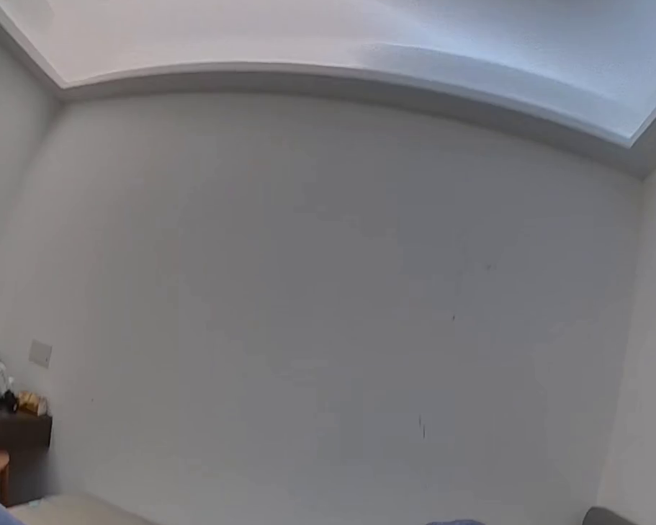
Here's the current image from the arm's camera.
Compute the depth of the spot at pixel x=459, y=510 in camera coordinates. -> approximately 44.3 inches
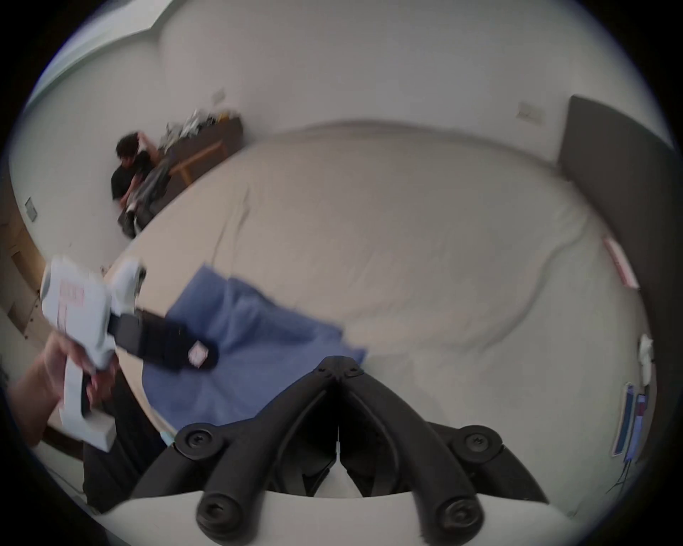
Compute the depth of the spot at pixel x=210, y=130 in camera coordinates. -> approximately 39.9 inches
